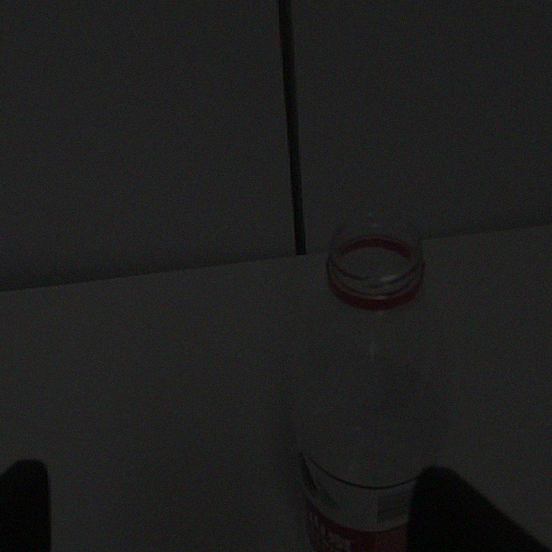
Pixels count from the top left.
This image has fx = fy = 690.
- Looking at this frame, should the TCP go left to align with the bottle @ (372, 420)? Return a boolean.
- False
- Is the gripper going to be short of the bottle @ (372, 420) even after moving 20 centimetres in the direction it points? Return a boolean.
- False
